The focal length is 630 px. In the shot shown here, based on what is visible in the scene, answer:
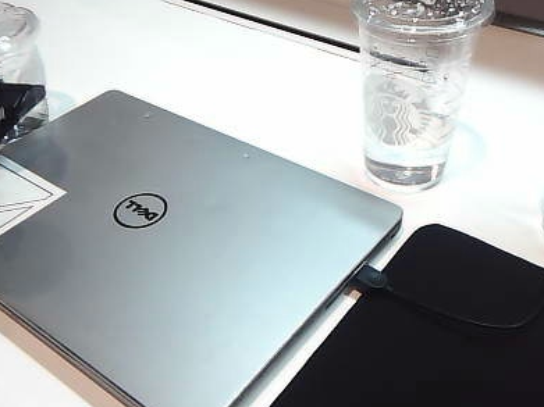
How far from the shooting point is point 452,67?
0.44 metres

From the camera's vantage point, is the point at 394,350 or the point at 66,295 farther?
the point at 66,295

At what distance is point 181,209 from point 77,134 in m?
0.15

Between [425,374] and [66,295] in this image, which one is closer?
[425,374]

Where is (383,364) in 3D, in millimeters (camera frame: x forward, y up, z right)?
(370, -95, 65)

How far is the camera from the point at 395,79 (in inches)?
17.32

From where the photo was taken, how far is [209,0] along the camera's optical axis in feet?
2.72

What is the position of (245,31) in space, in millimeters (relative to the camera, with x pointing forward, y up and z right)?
(752, 204, -31)

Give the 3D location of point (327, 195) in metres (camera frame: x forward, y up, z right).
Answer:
(0.476, 0.006, 0.042)

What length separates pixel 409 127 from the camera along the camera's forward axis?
0.47 m

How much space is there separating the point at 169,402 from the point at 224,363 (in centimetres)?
3.8

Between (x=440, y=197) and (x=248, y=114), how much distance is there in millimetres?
206

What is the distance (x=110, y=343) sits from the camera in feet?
1.24

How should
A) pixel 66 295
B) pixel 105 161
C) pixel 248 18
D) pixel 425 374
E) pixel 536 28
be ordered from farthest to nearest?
pixel 248 18, pixel 536 28, pixel 105 161, pixel 66 295, pixel 425 374

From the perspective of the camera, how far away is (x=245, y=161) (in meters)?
0.51

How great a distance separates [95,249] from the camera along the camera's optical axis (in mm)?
441

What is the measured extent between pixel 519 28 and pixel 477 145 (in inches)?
9.41

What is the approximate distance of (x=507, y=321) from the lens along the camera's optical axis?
15.48 inches

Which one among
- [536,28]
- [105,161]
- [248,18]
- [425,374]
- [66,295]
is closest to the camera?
[425,374]

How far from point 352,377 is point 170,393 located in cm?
10.4

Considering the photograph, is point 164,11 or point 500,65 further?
point 164,11

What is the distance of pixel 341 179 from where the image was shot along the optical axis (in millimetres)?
520

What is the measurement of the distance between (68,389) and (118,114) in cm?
28.1
